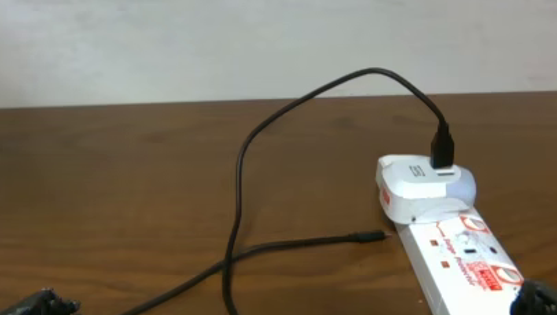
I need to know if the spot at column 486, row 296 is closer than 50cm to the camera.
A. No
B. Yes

B

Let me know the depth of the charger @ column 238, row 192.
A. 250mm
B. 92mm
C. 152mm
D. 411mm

D

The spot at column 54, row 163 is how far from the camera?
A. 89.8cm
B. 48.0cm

B

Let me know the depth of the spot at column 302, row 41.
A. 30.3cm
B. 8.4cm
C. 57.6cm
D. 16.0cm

C

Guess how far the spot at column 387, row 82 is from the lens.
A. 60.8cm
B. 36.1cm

A

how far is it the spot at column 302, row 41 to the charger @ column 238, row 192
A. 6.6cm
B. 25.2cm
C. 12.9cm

B

